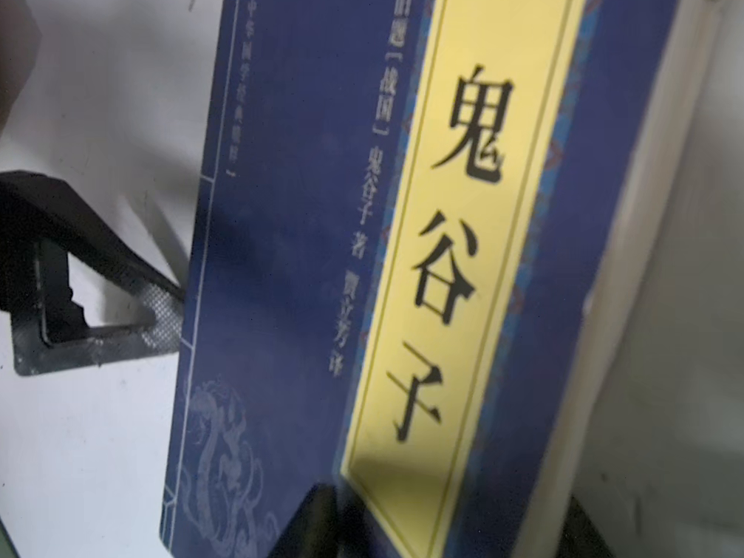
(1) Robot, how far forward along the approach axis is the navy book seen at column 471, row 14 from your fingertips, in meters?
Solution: 0.027 m
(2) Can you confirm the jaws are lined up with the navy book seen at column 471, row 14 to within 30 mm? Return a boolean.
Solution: false
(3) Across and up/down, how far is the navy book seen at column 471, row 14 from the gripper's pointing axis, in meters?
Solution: right by 0.007 m and up by 0.079 m
